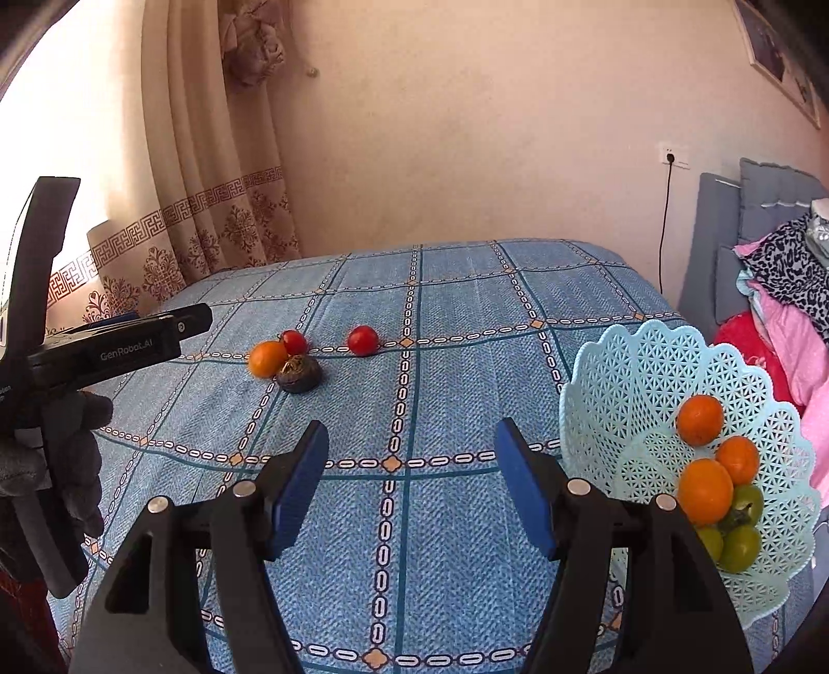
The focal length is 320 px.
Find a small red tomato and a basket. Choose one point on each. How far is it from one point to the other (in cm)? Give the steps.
Small red tomato: at (363, 342), depth ≈ 28.9 cm
Basket: at (628, 387), depth ≈ 18.6 cm
Gap across the image ≈ 19.9 cm
Depth gap = 28.9 - 18.6 = 10.3 cm
Total distance = sqrt(gap across the image^2 + depth gap^2) = sqrt(19.9^2 + 10.3^2) = 22.4 cm
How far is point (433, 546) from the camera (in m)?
0.15
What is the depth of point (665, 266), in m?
1.06
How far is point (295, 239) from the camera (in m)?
1.12
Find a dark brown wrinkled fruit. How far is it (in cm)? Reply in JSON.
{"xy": [300, 375], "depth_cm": 26.0}
